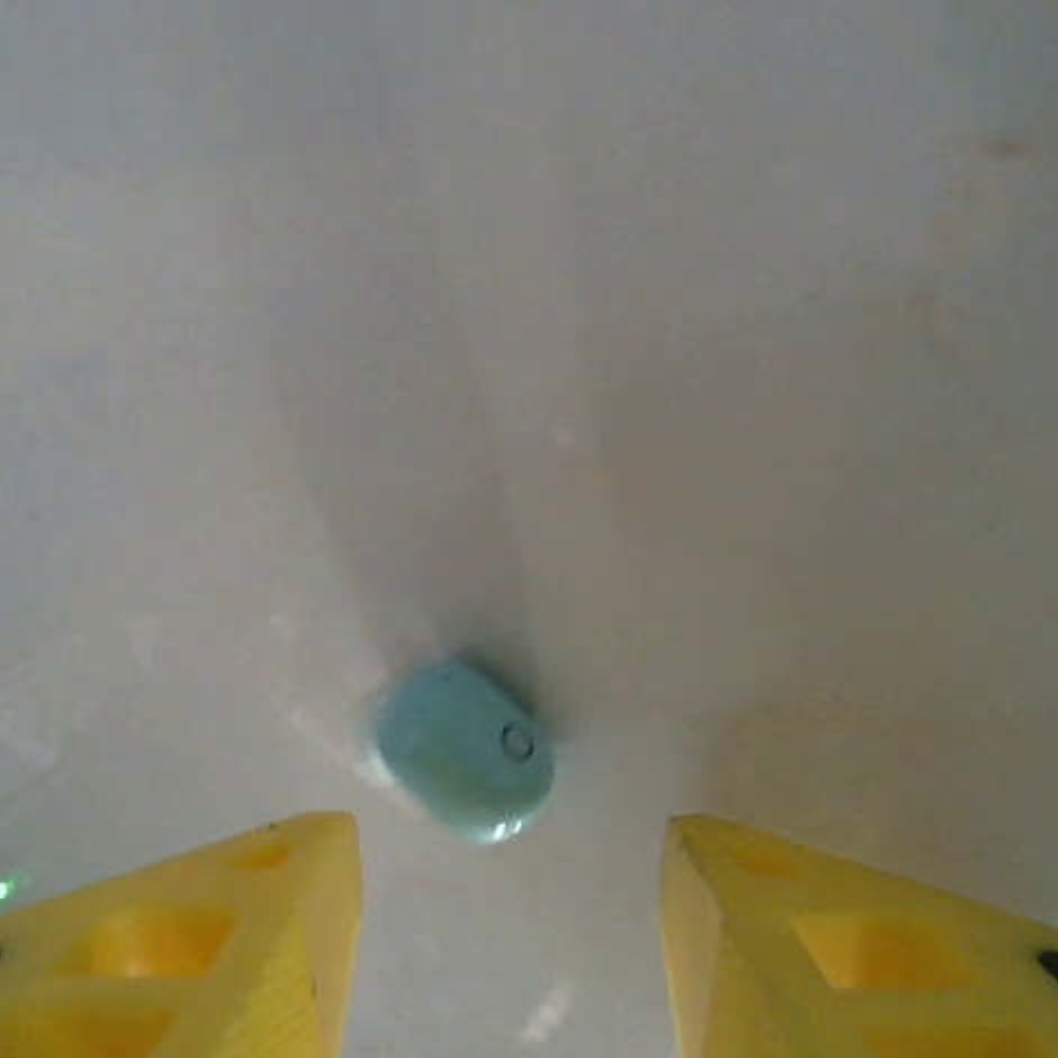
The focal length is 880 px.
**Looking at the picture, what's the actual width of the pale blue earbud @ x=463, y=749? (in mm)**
21

